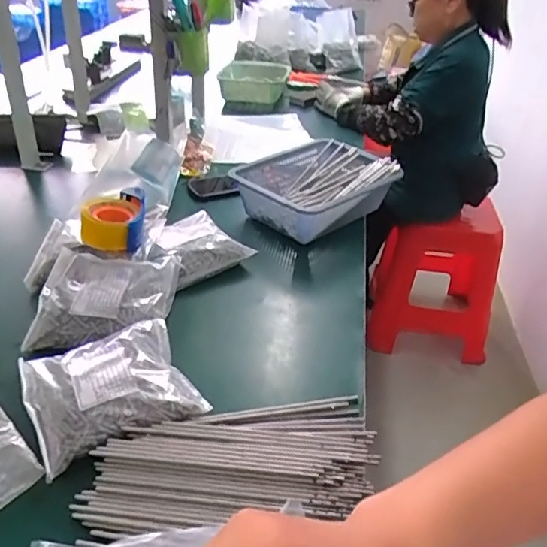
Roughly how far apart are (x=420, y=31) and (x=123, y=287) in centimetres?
103.6

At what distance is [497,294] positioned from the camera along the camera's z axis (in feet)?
6.53

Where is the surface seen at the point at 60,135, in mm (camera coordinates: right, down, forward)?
(-457, -295, 1157)

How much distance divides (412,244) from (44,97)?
3.722 feet

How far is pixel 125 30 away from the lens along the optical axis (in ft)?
6.01

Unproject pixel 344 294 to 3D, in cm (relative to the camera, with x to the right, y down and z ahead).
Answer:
(11.9, 3.6, 90.1)

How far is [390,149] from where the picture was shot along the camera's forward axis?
1.40m

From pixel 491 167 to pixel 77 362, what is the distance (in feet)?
3.90

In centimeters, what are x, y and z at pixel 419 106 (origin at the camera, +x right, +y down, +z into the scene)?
(34.4, -39.4, 127.2)

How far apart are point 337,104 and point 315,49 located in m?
0.37

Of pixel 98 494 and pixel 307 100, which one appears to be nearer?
pixel 98 494

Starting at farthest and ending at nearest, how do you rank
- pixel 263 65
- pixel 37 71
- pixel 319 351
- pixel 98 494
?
pixel 263 65
pixel 37 71
pixel 319 351
pixel 98 494

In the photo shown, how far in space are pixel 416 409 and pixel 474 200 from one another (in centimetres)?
69.1

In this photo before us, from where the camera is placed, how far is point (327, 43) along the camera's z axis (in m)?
1.74

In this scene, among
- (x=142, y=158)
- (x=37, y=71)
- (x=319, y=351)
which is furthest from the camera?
(x=37, y=71)

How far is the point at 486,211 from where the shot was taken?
1597 mm

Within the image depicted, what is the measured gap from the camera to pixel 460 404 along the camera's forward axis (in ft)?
5.75

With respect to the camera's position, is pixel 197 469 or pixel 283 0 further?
pixel 283 0

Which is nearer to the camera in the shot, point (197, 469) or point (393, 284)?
point (197, 469)

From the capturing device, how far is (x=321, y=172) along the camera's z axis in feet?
3.69

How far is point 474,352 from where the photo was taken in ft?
5.57

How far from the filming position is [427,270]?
1.94 m

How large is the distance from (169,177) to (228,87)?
1.760 feet
